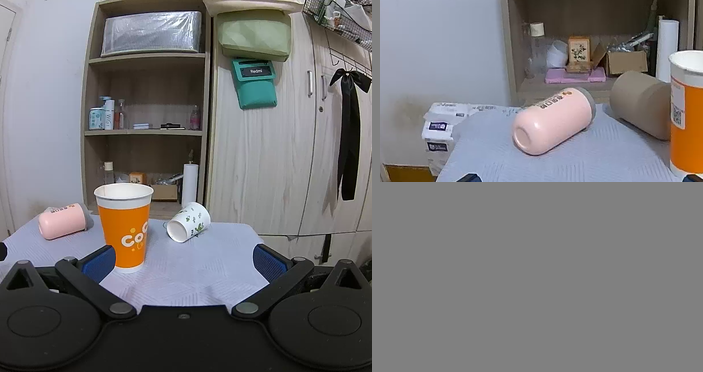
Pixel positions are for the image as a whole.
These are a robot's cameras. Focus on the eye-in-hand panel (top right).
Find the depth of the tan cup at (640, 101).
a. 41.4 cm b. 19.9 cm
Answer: a
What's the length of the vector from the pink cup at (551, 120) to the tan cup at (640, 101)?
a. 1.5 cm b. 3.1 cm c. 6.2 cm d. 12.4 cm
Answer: d
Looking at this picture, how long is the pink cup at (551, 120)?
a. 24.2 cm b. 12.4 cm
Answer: b
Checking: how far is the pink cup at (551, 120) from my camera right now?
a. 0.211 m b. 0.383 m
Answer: b
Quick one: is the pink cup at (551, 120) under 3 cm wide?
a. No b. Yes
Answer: a
